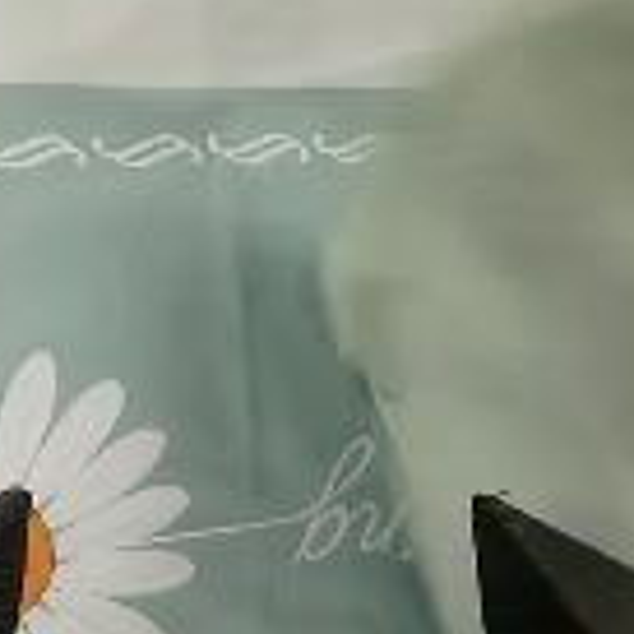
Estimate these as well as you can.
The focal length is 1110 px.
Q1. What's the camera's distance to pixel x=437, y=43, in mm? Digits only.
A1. 366

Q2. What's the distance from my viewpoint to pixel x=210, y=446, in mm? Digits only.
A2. 329

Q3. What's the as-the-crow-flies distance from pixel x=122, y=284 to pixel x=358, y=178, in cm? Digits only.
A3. 8.4

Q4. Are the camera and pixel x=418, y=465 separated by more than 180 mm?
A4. Yep

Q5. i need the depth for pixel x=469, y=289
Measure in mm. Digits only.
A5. 370

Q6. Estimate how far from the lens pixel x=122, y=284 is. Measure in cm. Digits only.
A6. 31.9

